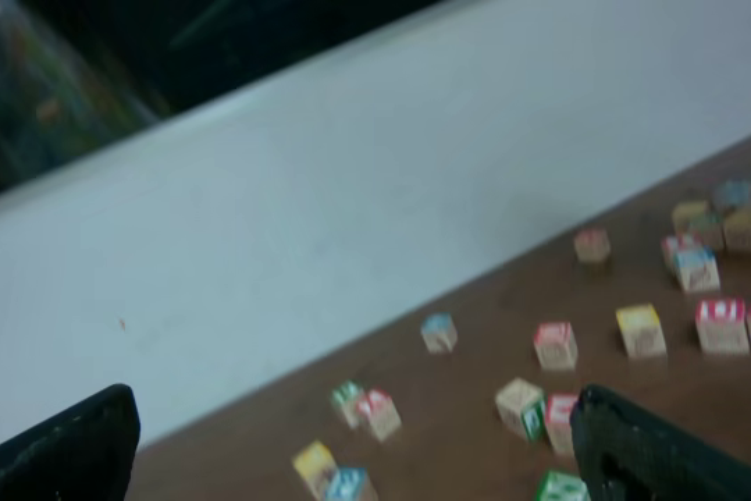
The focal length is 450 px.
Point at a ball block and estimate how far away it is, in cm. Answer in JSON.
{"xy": [636, 317], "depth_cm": 39.8}
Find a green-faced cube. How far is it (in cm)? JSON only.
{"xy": [562, 480], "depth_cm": 28.4}
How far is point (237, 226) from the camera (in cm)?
59.8
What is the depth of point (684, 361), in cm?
37.2
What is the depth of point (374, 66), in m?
0.598
